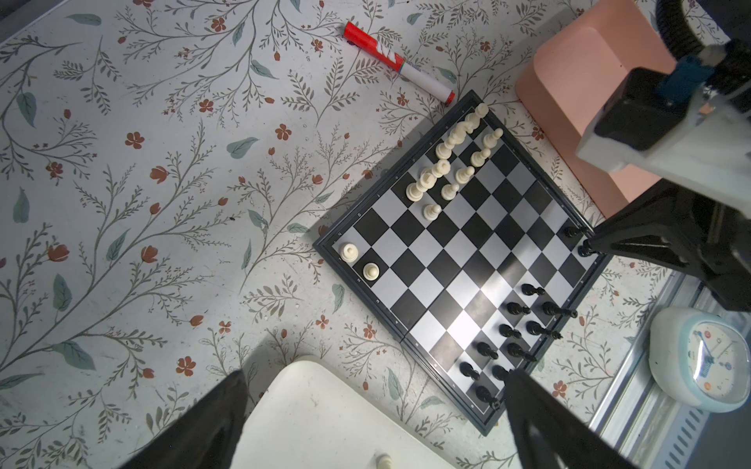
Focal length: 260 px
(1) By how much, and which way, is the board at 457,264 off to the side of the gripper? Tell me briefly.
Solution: Probably 9.0 cm right.
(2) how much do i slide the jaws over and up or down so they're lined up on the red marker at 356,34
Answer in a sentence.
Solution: That's 1.8 cm left and 14.3 cm up.
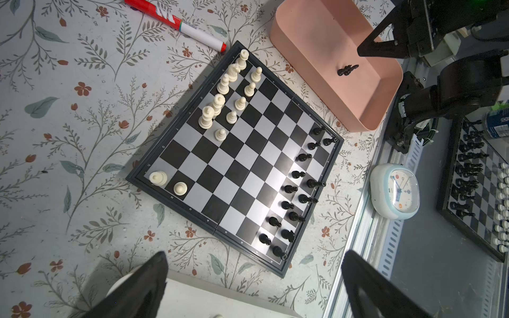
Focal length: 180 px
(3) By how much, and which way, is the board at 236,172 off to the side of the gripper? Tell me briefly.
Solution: Probably 2.4 cm left.
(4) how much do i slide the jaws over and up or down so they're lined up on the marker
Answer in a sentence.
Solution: That's 8.3 cm left and 12.7 cm up.
